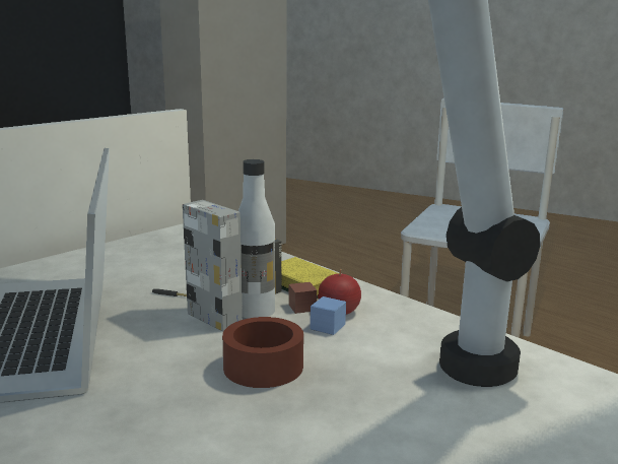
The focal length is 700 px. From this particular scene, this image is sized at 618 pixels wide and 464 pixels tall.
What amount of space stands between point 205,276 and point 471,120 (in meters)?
0.446

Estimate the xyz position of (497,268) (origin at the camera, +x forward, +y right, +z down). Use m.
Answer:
(0.814, 0.221, 0.043)

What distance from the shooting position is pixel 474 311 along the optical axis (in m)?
0.860

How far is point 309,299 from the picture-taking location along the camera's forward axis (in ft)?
3.498

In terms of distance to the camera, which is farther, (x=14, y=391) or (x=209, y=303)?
(x=209, y=303)

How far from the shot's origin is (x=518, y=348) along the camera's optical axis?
89.1 cm

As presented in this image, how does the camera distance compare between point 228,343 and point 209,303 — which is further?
point 209,303

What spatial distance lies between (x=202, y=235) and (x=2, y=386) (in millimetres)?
314

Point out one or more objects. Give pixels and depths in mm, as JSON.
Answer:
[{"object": "block", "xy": [328, 315], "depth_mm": 993}, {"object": "box", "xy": [212, 263], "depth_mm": 986}]

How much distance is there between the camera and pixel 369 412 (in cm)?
81.0

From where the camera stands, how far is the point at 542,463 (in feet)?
2.362

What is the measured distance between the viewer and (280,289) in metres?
1.141

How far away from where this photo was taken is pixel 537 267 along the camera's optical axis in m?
2.516

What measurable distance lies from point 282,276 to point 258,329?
0.222 metres

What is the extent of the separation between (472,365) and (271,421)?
0.258m

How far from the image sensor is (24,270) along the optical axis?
121.9cm

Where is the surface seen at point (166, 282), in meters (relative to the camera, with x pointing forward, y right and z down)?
(1.176, -0.235, 0.085)
